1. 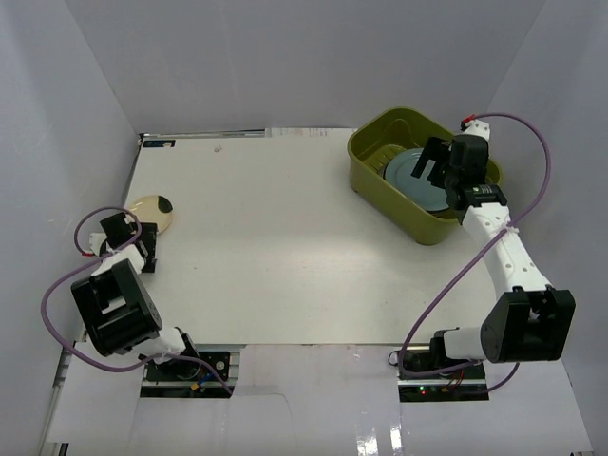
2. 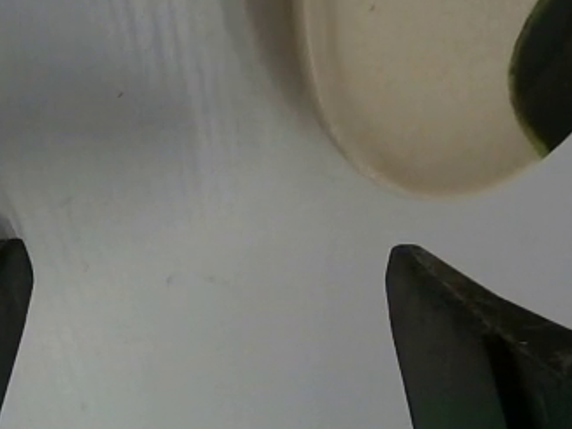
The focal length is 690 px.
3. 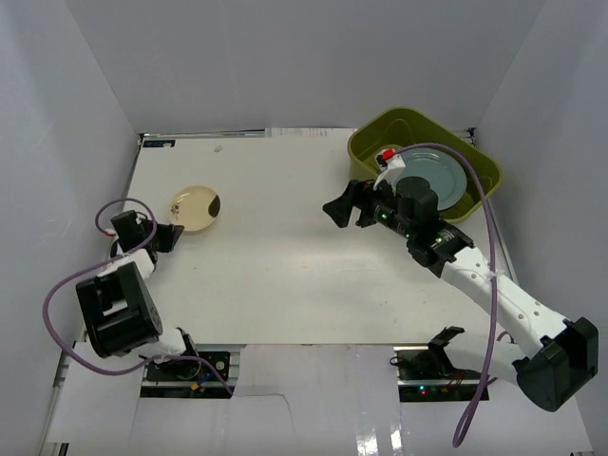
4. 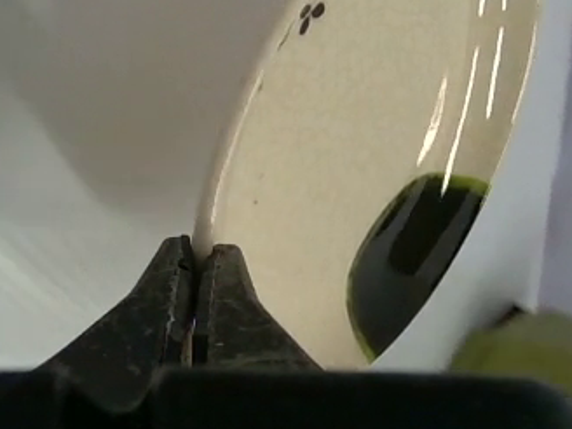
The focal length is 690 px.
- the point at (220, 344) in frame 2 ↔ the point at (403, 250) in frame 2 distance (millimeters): 81
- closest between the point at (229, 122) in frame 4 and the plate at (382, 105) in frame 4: point at (229, 122) in frame 4
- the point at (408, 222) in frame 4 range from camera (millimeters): 238
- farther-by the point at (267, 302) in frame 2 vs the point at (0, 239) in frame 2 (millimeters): 64
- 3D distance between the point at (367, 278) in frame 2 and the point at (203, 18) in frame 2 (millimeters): 113
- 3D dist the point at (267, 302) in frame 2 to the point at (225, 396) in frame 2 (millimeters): 34
